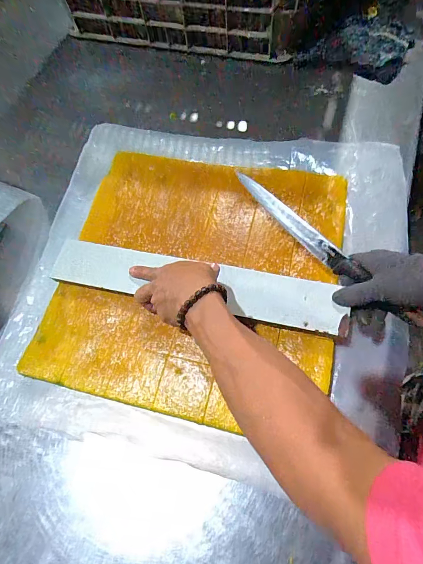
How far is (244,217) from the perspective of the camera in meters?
0.545

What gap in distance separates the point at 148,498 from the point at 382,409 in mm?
339

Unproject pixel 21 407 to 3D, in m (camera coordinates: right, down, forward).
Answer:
(-0.283, 0.187, 0.484)

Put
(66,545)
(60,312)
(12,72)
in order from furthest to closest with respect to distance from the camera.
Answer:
1. (12,72)
2. (60,312)
3. (66,545)

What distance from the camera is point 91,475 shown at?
440mm

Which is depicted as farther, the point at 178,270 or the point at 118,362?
the point at 118,362

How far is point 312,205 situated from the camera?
1.791 ft

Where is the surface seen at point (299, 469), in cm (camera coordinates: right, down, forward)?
(5.7, 12.2, 21.2)

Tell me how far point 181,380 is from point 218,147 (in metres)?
0.459

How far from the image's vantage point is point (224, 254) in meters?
0.513

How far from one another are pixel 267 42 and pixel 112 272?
63.1cm

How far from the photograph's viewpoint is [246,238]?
20.74 inches

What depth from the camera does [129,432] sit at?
1.475 feet

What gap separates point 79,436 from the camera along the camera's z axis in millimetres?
459

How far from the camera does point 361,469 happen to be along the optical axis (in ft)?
0.693

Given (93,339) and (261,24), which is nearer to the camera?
(93,339)

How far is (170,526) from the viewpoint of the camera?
0.412 metres

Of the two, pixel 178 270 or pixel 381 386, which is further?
pixel 381 386

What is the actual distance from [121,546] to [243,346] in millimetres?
331

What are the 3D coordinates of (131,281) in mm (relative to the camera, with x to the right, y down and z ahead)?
(-122, -1, 494)

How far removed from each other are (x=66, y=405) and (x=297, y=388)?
36.5 cm

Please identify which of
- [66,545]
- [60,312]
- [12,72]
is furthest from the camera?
[12,72]

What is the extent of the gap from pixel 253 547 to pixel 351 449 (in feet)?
0.876
